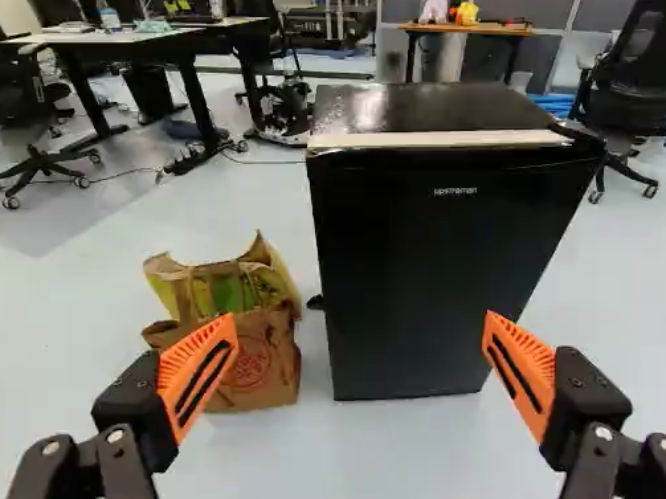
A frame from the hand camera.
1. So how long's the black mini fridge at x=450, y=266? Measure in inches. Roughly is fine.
The overall length of the black mini fridge at x=450, y=266 works out to 34 in.
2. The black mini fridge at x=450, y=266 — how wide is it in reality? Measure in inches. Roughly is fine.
The width across the black mini fridge at x=450, y=266 works out to 18 in.
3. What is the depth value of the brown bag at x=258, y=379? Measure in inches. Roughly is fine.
By my estimate, the brown bag at x=258, y=379 is 36 in from the camera.
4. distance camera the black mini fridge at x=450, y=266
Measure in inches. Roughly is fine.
The camera is separated from the black mini fridge at x=450, y=266 by 24 in.
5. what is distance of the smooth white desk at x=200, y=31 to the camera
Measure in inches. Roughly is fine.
The photo places the smooth white desk at x=200, y=31 at a depth of 65 in.
